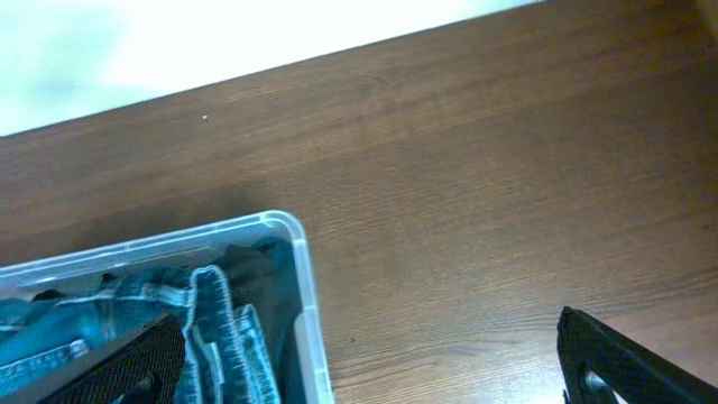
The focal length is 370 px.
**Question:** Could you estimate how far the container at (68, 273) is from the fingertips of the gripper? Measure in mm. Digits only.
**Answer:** 365

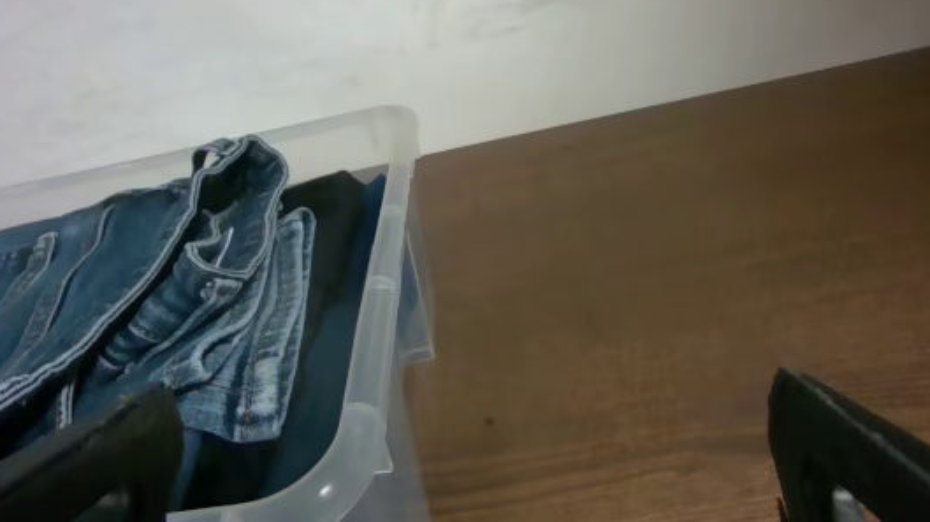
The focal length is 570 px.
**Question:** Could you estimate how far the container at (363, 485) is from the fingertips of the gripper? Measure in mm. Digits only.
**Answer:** 69

